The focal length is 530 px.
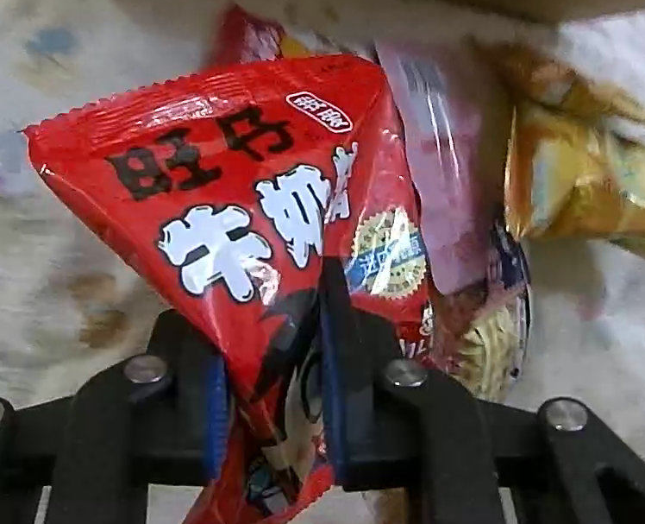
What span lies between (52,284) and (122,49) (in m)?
0.092

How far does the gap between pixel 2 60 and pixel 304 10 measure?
128 mm

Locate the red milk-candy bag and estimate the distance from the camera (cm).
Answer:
(234, 186), 10.1 cm

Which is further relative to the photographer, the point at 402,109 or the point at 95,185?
the point at 402,109

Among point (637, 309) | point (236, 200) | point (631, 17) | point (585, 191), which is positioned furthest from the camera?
point (631, 17)

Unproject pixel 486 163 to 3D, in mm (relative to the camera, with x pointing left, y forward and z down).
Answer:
(-75, 231, -42)

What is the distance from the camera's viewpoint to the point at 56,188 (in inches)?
3.57

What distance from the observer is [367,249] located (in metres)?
0.134

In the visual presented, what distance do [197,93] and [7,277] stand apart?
0.362ft

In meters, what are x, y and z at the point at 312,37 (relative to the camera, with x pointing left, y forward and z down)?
(0.003, 0.203, -0.091)

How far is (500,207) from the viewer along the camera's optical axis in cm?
22.9

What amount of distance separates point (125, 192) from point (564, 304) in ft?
0.718

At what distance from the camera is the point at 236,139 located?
10.7 cm

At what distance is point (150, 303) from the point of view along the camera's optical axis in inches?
7.12

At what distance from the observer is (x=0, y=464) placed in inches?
2.35

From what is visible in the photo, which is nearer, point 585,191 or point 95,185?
point 95,185

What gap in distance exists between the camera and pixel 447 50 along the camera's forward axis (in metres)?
0.233

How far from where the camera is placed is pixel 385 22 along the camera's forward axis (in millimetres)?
222
